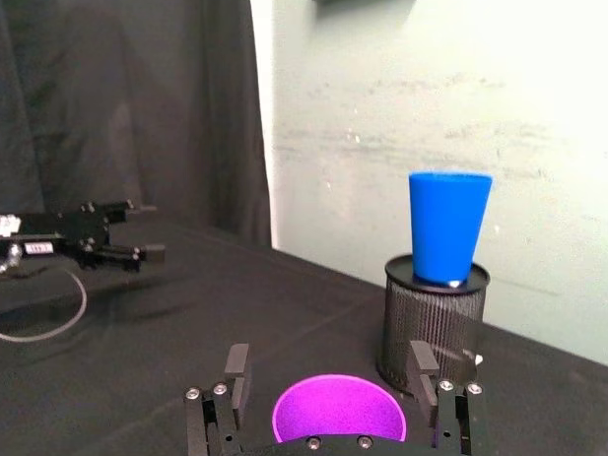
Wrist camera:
how far is it pixel (400, 229) to pixel (294, 259)
1: 1.6 inches
2: 3.1 inches
3: 11.4 inches
4: 6.0 inches
3
Measure the straight-line distance from pixel (592, 76) to pixel (151, 413).
1: 37.7 inches
2: 26.5 inches
3: 53.7 inches
2
Along the viewing direction, how far away is pixel (151, 413)?
1: 5.9 inches
2: 11.6 inches
3: 3.0 inches
2
